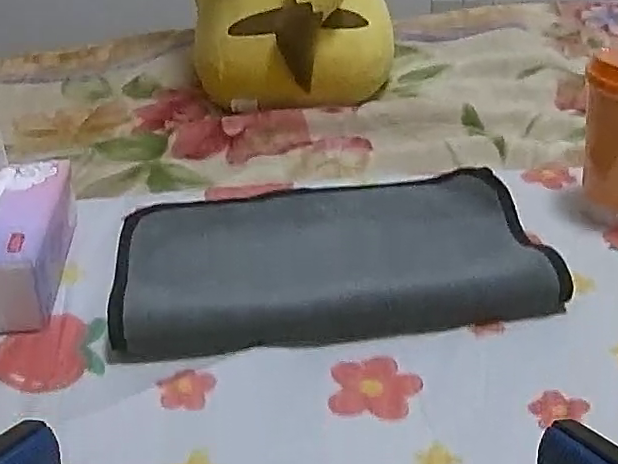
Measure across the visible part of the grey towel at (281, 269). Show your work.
Physical size ≈ 30.3 cm
Endpoints: (112, 289), (527, 241)
Apparent size = sqrt((527 - 112)^2 + (289 - 241)^2) = 418 px
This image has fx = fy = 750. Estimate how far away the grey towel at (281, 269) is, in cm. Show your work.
Distance = focal length * physical size / apparent size = 750 * 30.3 / 418 = 54.4 cm
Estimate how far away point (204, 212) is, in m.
0.589
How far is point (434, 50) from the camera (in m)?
1.007
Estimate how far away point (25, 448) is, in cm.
12.5
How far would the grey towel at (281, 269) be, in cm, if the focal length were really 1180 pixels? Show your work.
Distance = focal length * physical size / apparent size = 1180 * 30.3 / 418 = 85.5 cm
